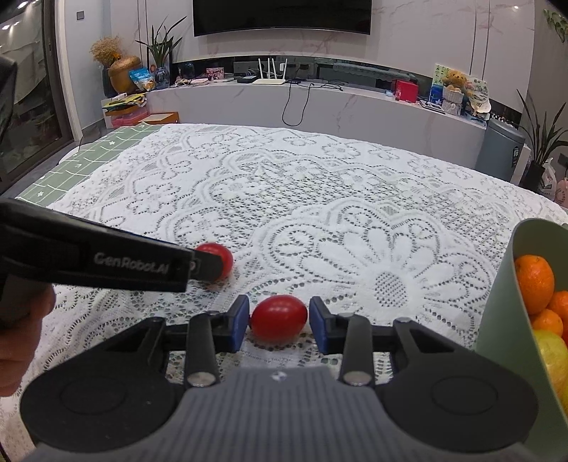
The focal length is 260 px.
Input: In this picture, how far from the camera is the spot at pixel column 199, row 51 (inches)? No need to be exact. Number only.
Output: 64
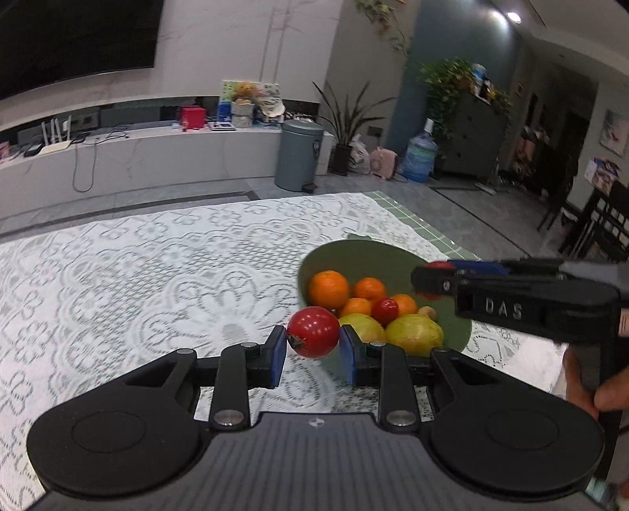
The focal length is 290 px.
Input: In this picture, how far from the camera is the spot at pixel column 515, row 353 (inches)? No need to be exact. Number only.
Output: 14
